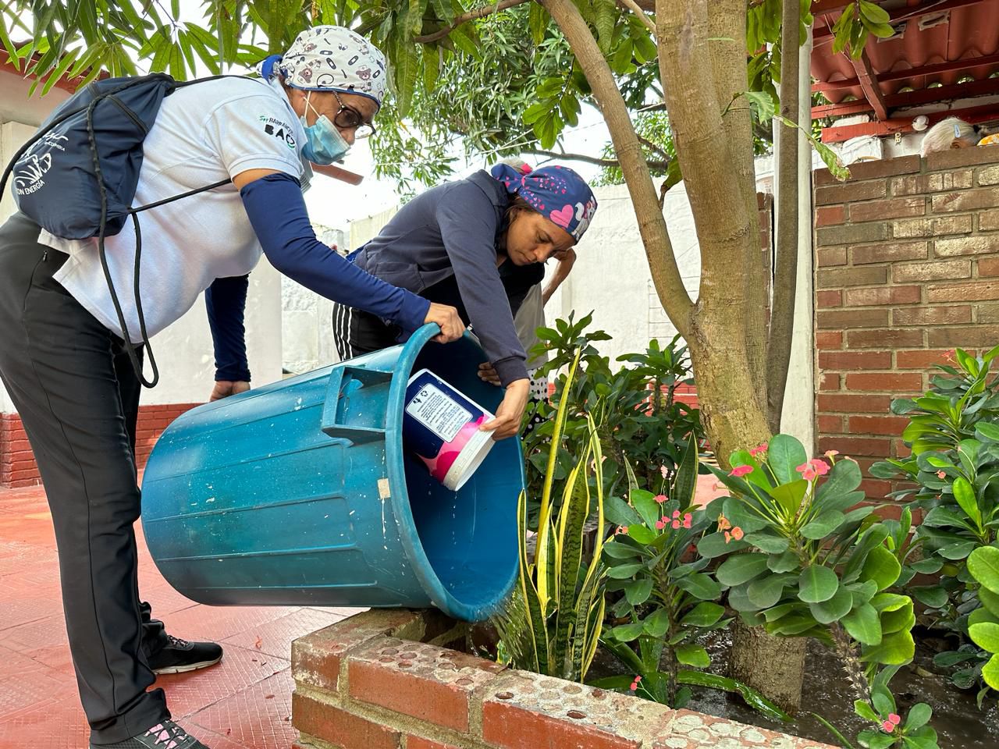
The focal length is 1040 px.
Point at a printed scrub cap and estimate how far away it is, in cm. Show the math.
Pixel: (331, 63)
Endpoints: (264, 60), (385, 70)
Apparent span = √((385 - 264)² + (70 - 60)²) = 121 px
Real span ≈ 24.3 cm
Depth = focal length × real span / apparent span = 1040 × 24.3 / 121 = 208.9 cm
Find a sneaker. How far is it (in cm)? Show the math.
Pixel: (185, 656)
Endpoints: (149, 660), (221, 651)
Apparent span = √((221 - 149)² + (660 - 651)²) = 73 px
Real span ≈ 17.4 cm
Depth = focal length × real span / apparent span = 1040 × 17.4 / 73 = 247.9 cm
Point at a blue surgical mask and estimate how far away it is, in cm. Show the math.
Pixel: (323, 140)
Endpoints: (306, 95), (332, 162)
Apparent span = √((332 - 306)² + (162 - 95)²) = 72 px
Real span ≈ 14.8 cm
Depth = focal length × real span / apparent span = 1040 × 14.8 / 72 = 213.8 cm
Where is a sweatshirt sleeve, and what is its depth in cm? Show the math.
Pixel: (481, 277)
Endpoints: (456, 187), (510, 381)
Apparent span = √((510 - 456)² + (381 - 187)²) = 201 px
Real span ≈ 41.6 cm
Depth = focal length × real span / apparent span = 1040 × 41.6 / 201 = 215.2 cm
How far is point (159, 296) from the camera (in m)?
1.982
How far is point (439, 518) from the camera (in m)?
2.308
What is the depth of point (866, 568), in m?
1.622
